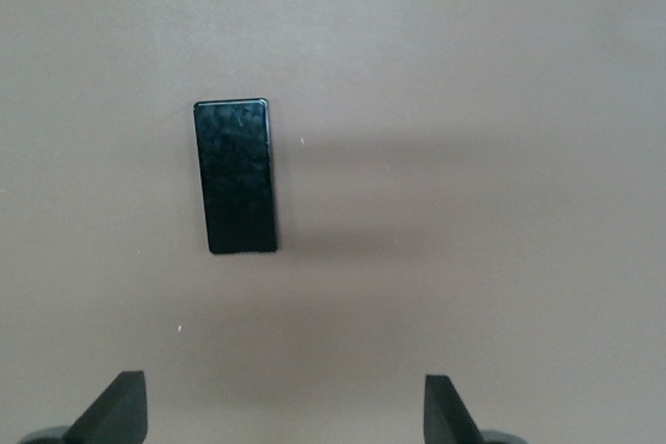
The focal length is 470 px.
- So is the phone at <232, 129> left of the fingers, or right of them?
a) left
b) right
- a
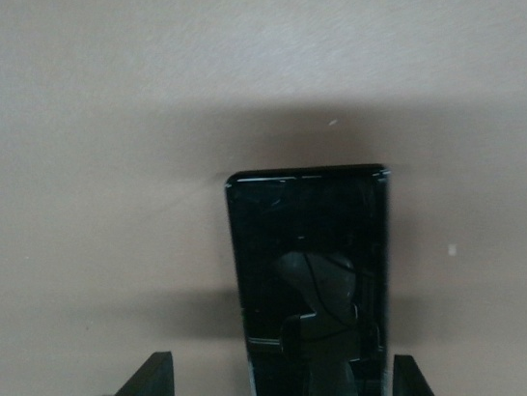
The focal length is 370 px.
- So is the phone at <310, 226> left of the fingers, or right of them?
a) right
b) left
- a
